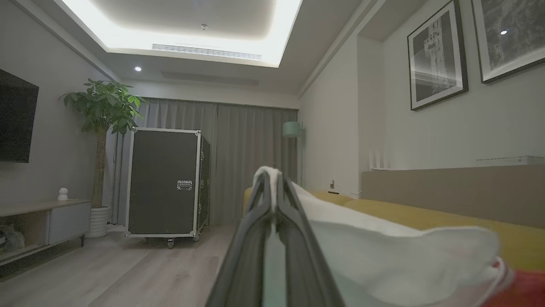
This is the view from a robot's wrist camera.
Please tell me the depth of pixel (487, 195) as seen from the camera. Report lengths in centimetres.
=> ~84.1 centimetres.
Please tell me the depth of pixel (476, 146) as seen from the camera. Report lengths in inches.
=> ~44.1 inches.
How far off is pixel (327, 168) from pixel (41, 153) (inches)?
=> ~117.1 inches.
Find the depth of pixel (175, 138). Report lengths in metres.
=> ~2.270 metres.
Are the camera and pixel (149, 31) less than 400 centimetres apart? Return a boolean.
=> True
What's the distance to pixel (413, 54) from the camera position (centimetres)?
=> ~156.9 centimetres.
